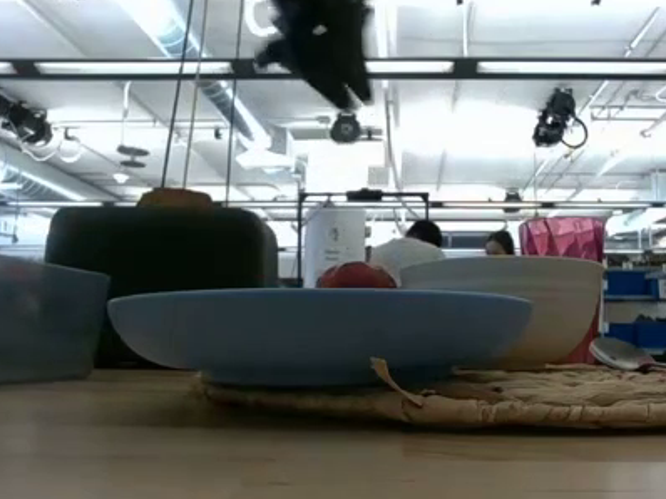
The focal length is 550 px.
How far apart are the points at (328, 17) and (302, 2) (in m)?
0.025
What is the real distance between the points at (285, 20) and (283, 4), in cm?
1.4
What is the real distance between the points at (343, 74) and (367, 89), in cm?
2.6
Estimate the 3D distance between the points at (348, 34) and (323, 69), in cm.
5.2
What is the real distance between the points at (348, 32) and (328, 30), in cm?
3.8
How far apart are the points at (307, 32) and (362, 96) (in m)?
0.083
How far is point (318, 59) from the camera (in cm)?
52.5
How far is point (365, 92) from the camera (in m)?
0.502
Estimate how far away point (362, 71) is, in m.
0.494
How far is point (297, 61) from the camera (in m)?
0.512
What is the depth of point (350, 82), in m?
0.493
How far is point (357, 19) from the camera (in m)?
0.465
